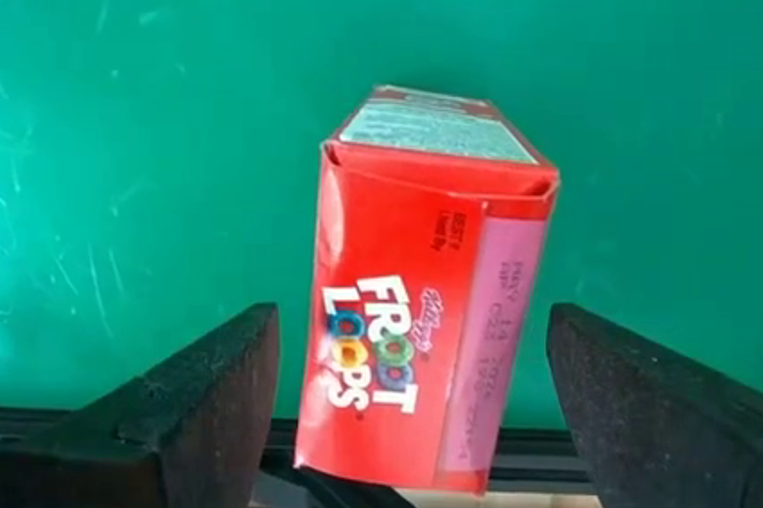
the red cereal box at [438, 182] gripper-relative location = right by 0cm, up by 3cm and back by 0cm
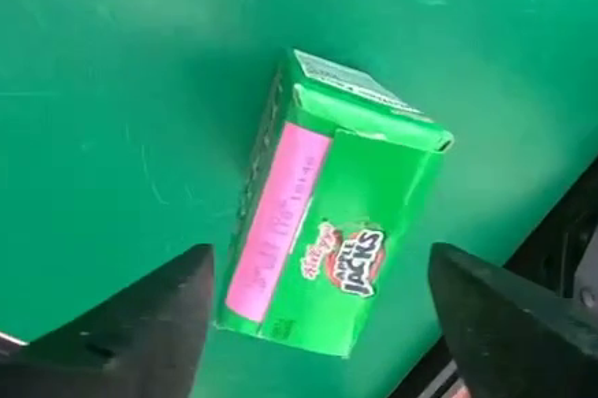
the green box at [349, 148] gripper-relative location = right by 0cm, up by 3cm and forward by 0cm
